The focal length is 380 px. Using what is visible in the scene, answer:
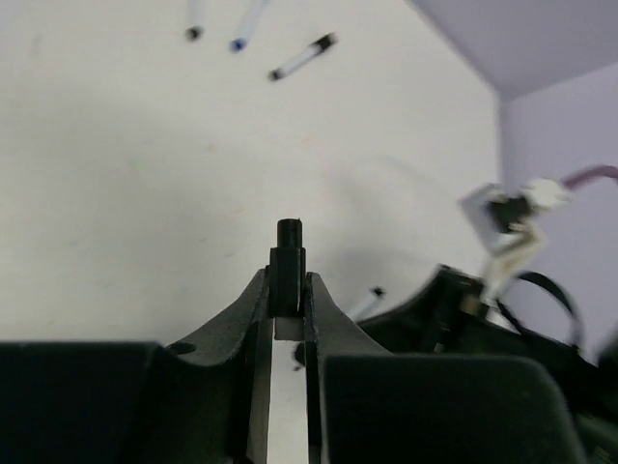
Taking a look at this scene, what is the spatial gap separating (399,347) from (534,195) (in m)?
0.119

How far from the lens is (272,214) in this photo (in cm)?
34.7

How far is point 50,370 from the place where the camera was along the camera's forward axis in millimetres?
34

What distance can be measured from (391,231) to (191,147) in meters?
0.269

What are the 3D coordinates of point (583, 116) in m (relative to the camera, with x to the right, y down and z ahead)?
(0.522, -0.223, 0.707)

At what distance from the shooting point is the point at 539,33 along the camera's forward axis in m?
0.622

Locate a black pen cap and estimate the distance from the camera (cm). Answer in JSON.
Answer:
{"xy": [288, 252], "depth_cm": 12.6}

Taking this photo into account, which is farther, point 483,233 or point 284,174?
point 284,174

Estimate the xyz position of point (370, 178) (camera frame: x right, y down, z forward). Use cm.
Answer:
(7.5, -6.7, 45.3)

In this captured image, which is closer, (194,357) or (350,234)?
(194,357)

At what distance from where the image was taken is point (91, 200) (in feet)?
0.803

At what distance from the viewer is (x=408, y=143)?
0.523 meters

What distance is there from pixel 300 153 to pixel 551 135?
0.622m

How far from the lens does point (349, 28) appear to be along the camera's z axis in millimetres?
459

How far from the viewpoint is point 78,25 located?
9.87 inches

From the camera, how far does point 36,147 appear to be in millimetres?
227

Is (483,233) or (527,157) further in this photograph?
(527,157)

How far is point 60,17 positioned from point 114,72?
42 millimetres
